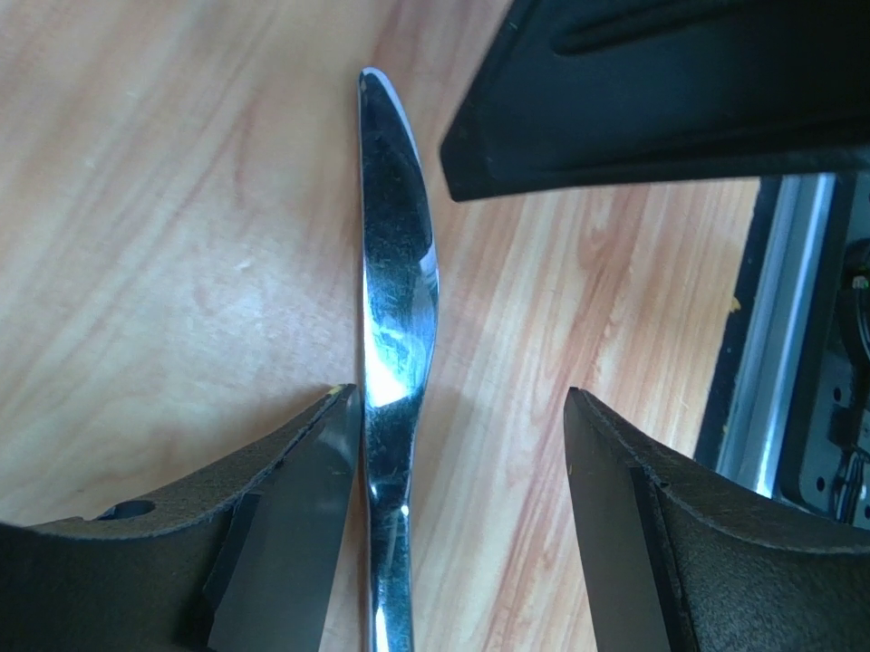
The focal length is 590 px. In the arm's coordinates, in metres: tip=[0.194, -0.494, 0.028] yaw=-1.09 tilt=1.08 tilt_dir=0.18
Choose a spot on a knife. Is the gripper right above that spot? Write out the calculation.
Knife: pixel (396, 312)
Where the gripper would land: (426, 405)
Offset right in the picture ≈ -0.012 m
Offset up in the picture ≈ 0.024 m
Picture right, in the arm's axes = (cos(yaw), sin(yaw)) = (cos(-1.09), sin(-1.09)) = (0.462, -0.887)
Picture up, in the arm's axes = (-sin(yaw), cos(yaw)) = (0.887, 0.462)
Move = offset right × picture right + offset up × picture up = -0.012 × (0.462, -0.887) + 0.024 × (0.887, 0.462) = (0.016, 0.022) m
Target = tip + move = (0.194, -0.494) + (0.016, 0.022) = (0.210, -0.472) m
Distance to move = √(0.016² + 0.022²) = 0.027 m
Lined up (within 0.02 m)? 0.027 ≥ 0.02, so no
